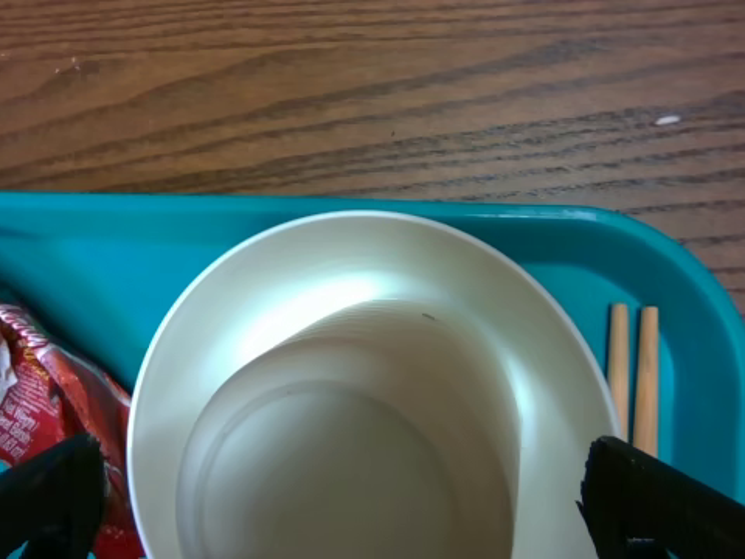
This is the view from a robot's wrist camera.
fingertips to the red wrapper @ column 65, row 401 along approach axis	0.06m
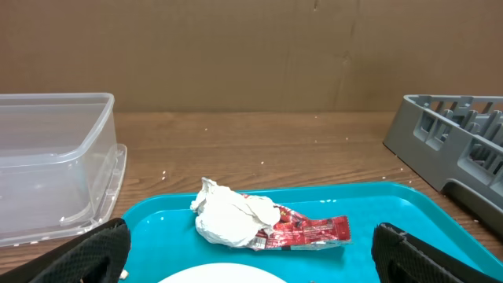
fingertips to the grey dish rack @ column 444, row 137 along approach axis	0.30m
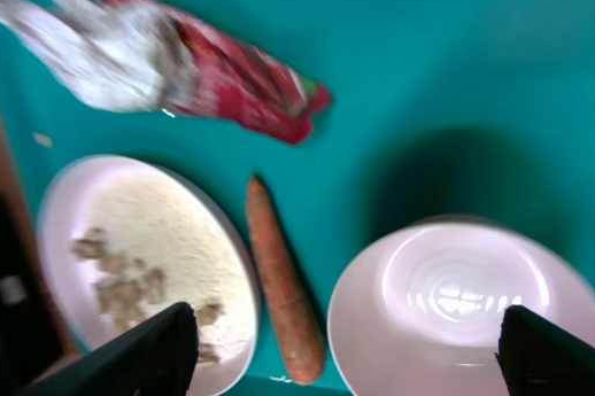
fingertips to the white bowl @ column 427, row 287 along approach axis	0.09m
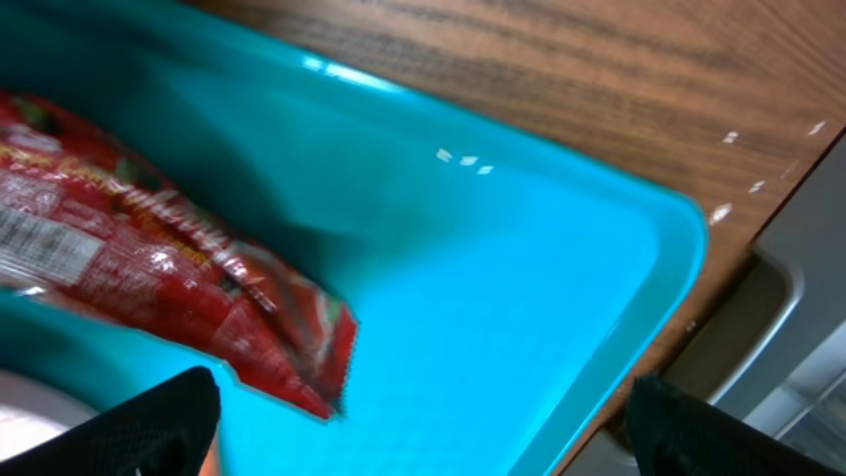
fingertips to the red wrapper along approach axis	0.02m
